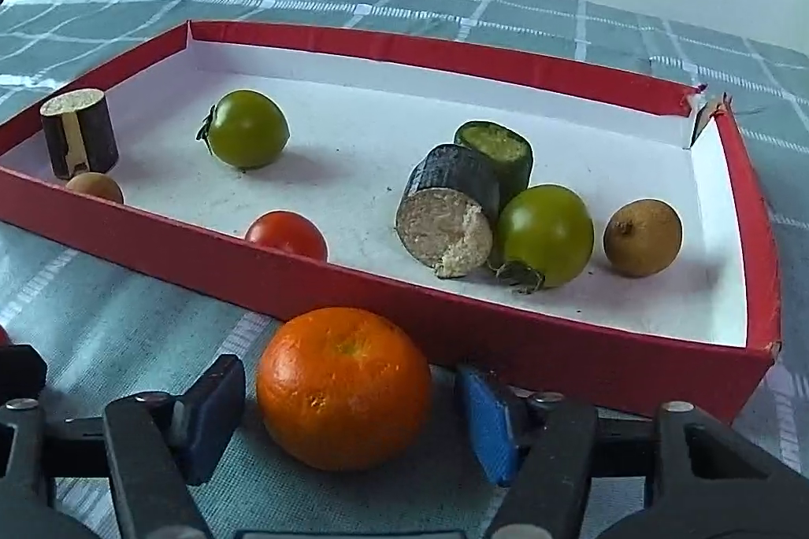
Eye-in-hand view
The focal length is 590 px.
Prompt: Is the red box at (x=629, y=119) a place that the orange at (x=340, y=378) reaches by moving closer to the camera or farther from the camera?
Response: farther

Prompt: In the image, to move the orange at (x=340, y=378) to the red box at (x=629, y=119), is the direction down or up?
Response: up

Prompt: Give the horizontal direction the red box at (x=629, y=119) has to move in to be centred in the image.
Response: left

